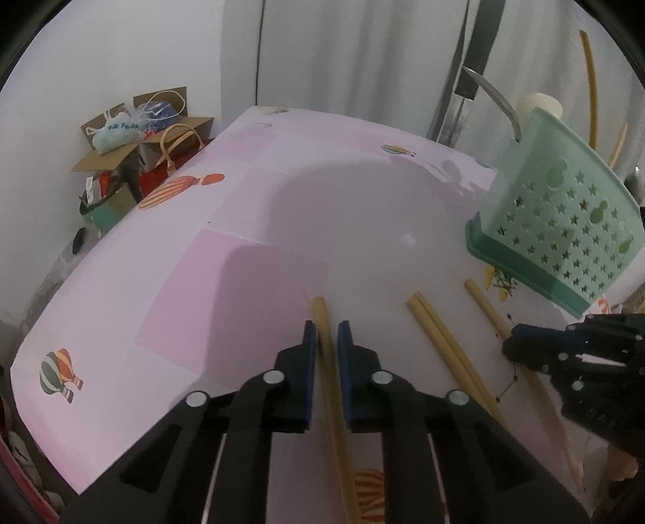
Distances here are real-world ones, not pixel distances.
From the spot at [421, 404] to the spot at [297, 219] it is 15cm.
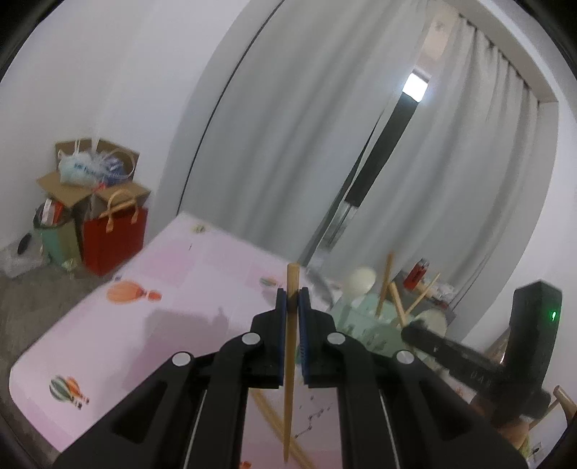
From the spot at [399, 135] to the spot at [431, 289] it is 94cm.
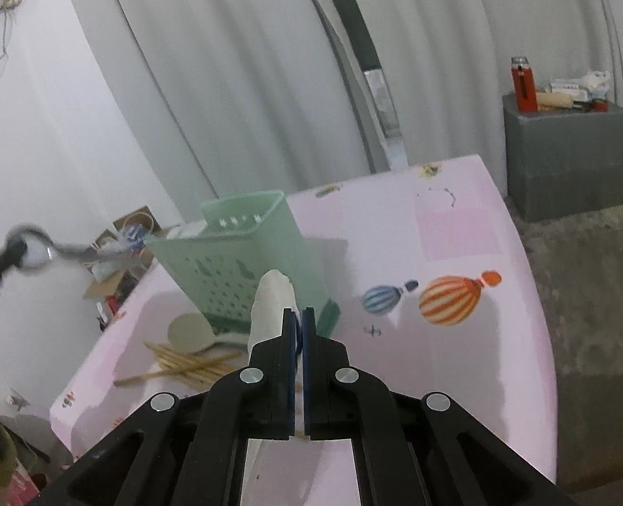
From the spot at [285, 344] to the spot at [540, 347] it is 21cm.
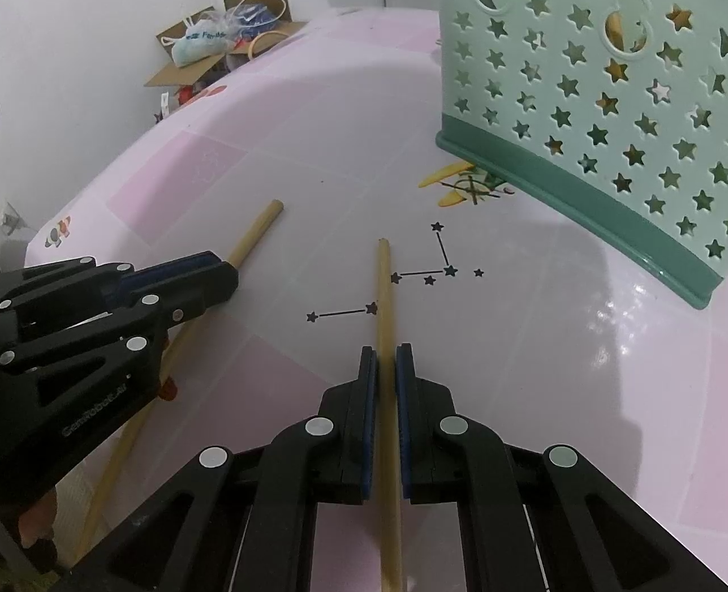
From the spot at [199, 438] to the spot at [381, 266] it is 11cm.
